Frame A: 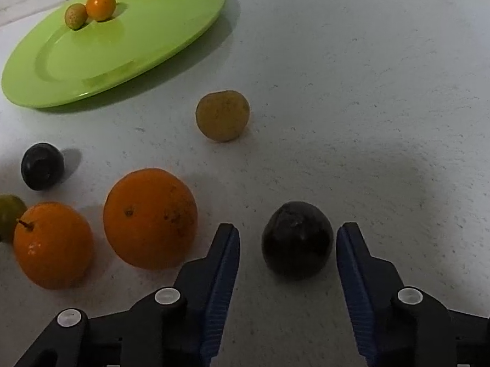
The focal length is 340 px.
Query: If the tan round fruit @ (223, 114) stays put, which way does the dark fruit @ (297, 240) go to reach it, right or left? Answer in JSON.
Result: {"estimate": "left"}
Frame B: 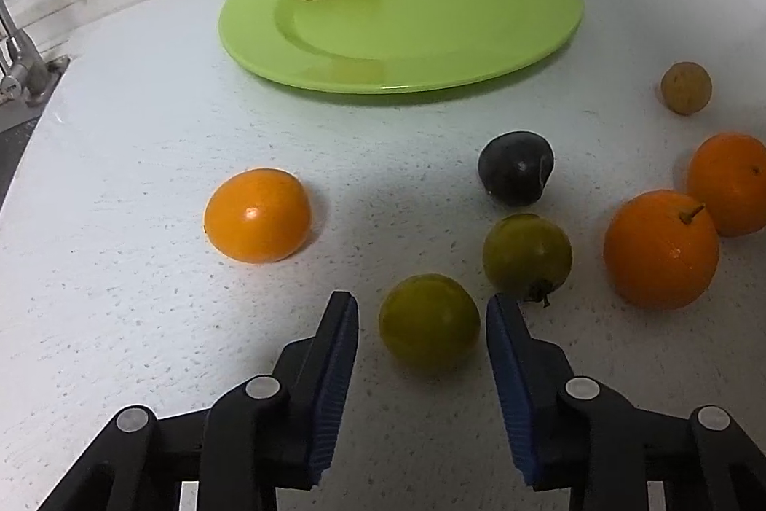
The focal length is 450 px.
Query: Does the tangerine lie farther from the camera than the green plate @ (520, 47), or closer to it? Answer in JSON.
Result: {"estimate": "closer"}
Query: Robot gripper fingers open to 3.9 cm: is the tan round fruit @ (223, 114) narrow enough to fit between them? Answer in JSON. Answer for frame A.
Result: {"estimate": true}
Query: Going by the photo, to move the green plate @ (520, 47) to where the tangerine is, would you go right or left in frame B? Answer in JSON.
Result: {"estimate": "left"}
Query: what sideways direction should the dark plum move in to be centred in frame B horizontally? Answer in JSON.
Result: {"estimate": "left"}
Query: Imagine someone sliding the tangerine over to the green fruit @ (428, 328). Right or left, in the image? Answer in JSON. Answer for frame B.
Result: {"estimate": "right"}
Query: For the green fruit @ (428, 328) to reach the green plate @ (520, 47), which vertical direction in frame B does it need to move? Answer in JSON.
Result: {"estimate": "up"}
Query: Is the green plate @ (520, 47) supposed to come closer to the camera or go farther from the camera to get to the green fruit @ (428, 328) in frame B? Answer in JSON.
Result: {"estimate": "closer"}
